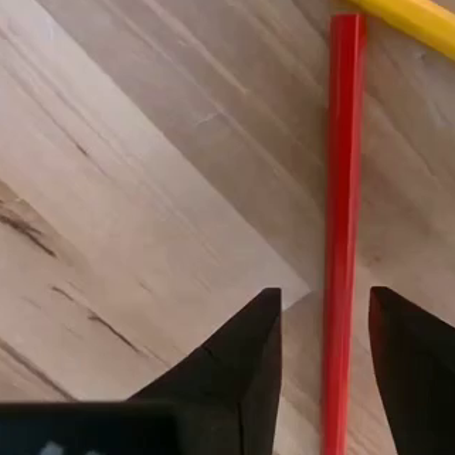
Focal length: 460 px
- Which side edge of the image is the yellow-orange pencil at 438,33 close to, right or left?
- right
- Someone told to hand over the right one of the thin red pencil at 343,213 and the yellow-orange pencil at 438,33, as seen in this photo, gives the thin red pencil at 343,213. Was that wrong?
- yes
